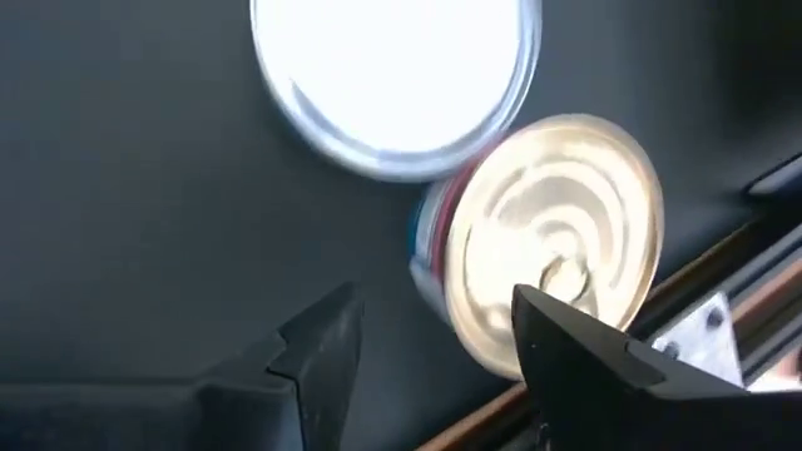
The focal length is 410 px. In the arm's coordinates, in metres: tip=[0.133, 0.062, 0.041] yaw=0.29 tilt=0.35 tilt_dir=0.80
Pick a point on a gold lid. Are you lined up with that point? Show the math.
Gold lid: at (552, 238)
Going straight down, the gripper lands at: (426, 279)
Offset right in the image ~ 0.043 m
Offset up in the image ~ 0.010 m
Image right, in the arm's axes = (cos(yaw), sin(yaw)) = (cos(0.29), sin(0.29)) = (0.958, 0.286)
Image up, in the arm's axes = (-sin(yaw), cos(yaw)) = (-0.286, 0.958)
Move = offset right * image right + offset up * image up = 0.043 * (0.958, 0.286) + 0.010 * (-0.286, 0.958) = (0.038, 0.022) m
Target = tip + move = (0.133, 0.062) + (0.038, 0.022) = (0.171, 0.084) m
Distance to move = sqrt(0.038**2 + 0.022**2) = 0.044 m
Lined up (within 0.02 m)? 0.044 >= 0.02, so no
